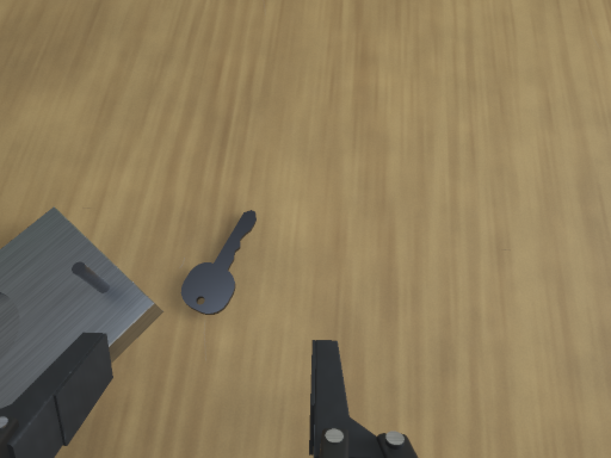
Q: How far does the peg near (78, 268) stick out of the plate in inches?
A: 1.0 inches
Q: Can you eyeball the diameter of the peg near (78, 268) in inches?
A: 0.2 inches
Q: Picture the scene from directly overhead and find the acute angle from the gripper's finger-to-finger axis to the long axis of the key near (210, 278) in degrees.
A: 66°
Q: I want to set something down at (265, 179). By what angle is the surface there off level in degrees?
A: 0°
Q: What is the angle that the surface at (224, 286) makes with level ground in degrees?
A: 0°
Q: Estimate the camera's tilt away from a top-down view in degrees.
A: 24°
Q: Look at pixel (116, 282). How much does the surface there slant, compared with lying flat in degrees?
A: 1°
